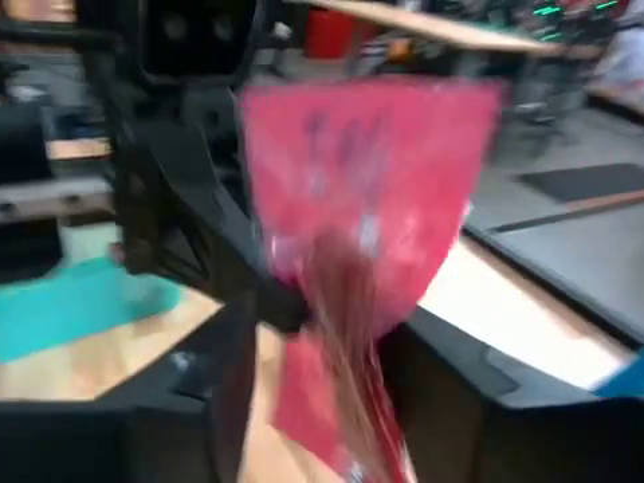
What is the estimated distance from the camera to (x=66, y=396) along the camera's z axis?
30.9 cm

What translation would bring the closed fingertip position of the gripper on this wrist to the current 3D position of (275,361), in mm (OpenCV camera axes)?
(-41, 84, 262)

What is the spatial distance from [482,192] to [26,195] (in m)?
2.938

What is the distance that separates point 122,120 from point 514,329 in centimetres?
43.5

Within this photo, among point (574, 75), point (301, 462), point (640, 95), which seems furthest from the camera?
point (640, 95)

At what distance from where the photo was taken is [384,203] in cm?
8.6

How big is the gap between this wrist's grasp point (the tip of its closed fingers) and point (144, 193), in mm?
77

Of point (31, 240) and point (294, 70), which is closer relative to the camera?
point (31, 240)

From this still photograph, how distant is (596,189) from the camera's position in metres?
3.165

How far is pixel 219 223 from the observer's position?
0.426 ft

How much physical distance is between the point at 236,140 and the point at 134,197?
4.7cm

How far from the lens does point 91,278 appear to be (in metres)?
0.333

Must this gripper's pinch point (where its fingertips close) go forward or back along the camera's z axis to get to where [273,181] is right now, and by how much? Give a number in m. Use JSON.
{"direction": "back", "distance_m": 0.017}

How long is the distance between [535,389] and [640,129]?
5377 millimetres

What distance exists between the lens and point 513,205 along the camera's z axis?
2754 millimetres

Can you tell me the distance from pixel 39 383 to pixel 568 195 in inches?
129.86

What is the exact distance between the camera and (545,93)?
3689 mm

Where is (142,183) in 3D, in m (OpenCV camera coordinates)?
(-0.059, -0.019, 0.140)

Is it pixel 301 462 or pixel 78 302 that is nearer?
pixel 301 462

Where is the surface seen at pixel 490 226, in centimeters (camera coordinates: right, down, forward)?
(91.8, -8.6, 248.4)

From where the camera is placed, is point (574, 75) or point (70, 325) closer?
point (70, 325)

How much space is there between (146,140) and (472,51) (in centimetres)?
318.8

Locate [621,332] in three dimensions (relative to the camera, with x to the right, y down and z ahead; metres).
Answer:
(0.303, 0.092, 0.467)

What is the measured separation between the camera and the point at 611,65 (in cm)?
425.5

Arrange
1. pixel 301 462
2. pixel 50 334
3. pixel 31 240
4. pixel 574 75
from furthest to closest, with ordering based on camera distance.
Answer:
1. pixel 574 75
2. pixel 50 334
3. pixel 301 462
4. pixel 31 240

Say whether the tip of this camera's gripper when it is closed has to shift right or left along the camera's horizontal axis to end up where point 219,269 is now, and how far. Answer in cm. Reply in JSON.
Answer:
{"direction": "left", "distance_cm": 3.4}

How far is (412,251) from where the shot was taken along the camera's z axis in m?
0.087
